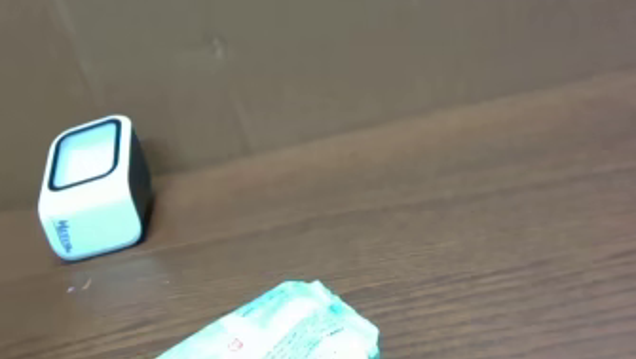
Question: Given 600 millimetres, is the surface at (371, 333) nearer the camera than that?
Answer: Yes

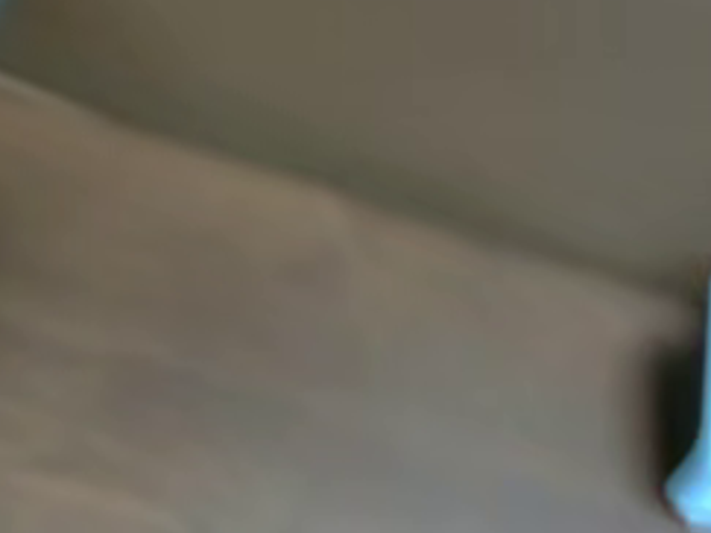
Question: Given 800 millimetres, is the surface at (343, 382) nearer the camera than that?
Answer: Yes

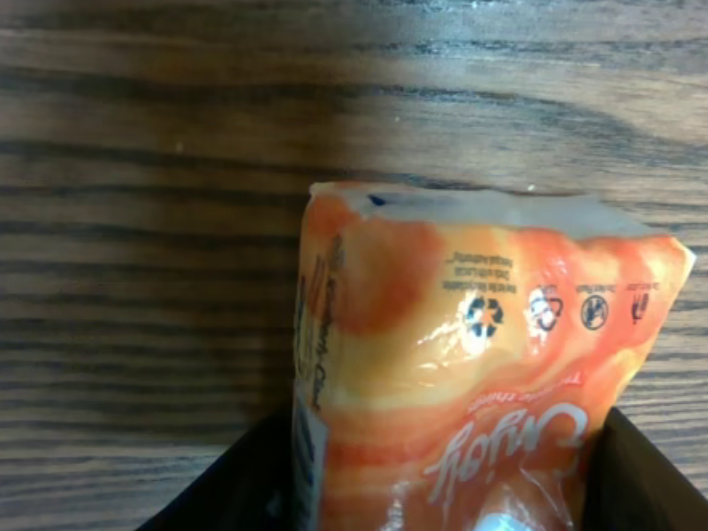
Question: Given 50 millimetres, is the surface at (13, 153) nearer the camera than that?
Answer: No

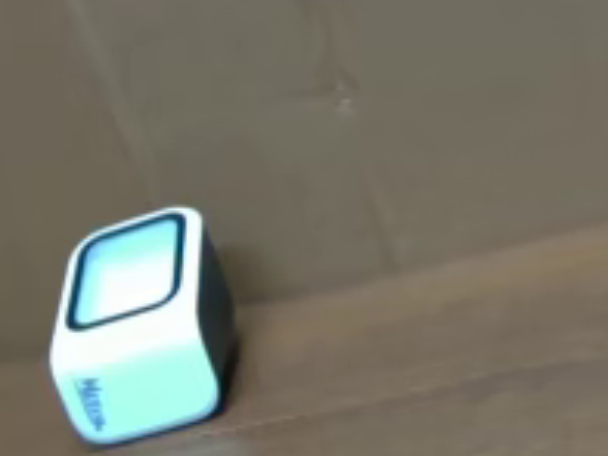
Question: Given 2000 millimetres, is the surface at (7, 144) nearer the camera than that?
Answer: Yes

